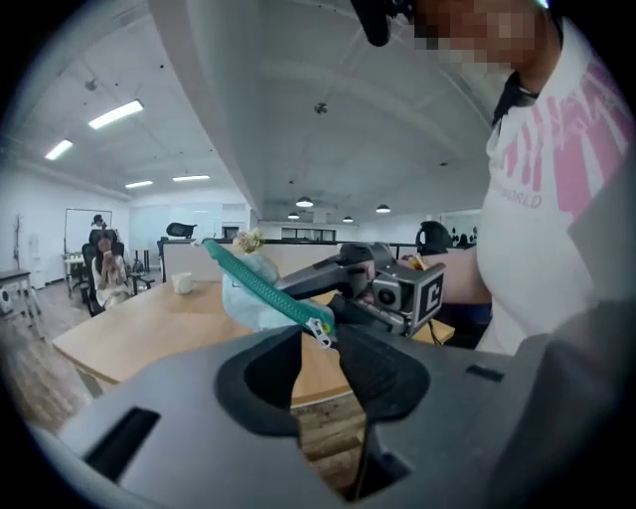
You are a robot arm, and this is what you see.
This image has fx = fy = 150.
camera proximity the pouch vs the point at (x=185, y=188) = pouch
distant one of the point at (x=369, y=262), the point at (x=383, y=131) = point at (x=383, y=131)
